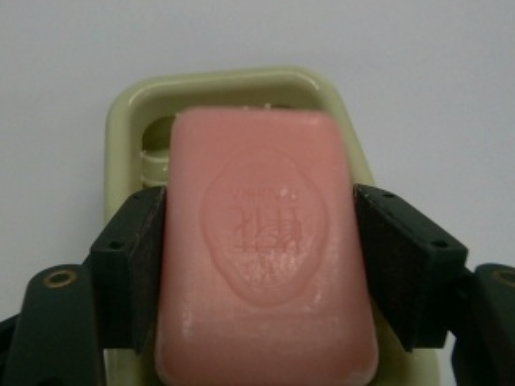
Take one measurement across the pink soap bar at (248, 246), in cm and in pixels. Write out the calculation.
True size ≈ 4.6 cm
Edges: (164, 246), (358, 246)
Size in pixels = 358 - 164 = 194 px
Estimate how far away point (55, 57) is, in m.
0.176
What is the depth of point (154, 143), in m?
0.139
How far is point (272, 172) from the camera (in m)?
0.088
